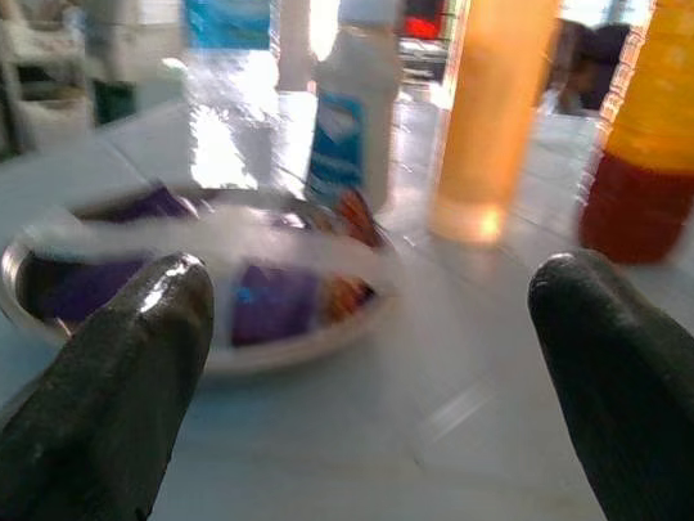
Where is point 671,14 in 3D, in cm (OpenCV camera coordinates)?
(17.6, -13.4, 28.7)

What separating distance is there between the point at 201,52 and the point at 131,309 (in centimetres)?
28.5

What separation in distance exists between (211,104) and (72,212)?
0.129m

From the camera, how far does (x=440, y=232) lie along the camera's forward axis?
1.149 ft

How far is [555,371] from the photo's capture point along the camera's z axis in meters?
0.090

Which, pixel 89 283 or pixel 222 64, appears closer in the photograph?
pixel 89 283

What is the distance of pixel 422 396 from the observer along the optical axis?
0.656 feet

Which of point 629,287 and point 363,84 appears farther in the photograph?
point 363,84

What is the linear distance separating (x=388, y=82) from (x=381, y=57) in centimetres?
1.4

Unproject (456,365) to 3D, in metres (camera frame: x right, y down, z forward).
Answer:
(0.046, 0.044, 0.218)

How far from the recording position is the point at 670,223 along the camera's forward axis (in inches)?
12.51

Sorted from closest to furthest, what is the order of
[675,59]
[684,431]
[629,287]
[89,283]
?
[684,431] → [629,287] → [89,283] → [675,59]

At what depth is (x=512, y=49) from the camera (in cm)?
28.5

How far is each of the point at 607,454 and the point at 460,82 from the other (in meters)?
0.271

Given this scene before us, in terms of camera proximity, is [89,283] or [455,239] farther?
[455,239]

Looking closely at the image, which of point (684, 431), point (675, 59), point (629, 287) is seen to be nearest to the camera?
point (684, 431)

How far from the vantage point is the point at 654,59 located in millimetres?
298

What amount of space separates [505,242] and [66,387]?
1.034 ft

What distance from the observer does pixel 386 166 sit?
1.040ft

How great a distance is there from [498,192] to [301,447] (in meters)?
0.211

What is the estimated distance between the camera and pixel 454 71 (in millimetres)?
316

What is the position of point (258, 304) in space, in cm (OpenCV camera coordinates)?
(-3.1, 1.6, 18.4)

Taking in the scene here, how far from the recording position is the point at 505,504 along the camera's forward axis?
15.7 centimetres
